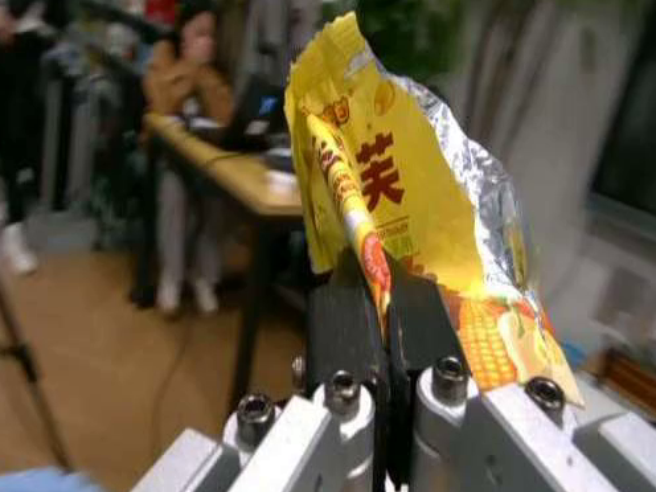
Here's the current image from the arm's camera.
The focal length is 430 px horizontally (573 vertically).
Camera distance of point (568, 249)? 231.9 cm
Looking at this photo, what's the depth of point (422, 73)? 240.8 cm
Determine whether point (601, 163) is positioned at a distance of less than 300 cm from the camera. Yes
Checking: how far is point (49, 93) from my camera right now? 239.3 cm
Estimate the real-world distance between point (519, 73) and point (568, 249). 78.3 cm
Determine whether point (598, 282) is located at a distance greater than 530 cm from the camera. No
